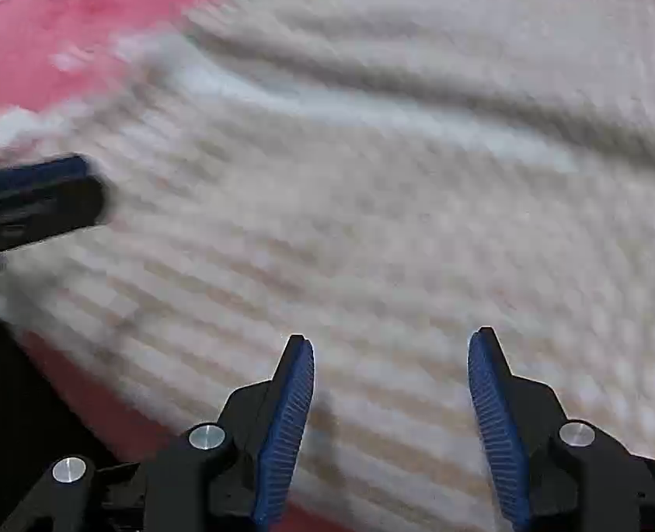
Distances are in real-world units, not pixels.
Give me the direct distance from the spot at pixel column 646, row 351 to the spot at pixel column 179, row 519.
approx. 14.2 cm
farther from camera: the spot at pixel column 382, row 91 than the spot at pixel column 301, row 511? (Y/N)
Y
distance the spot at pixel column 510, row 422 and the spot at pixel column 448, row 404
approx. 5.8 cm
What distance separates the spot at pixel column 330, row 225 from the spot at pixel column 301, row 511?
approx. 10.5 cm
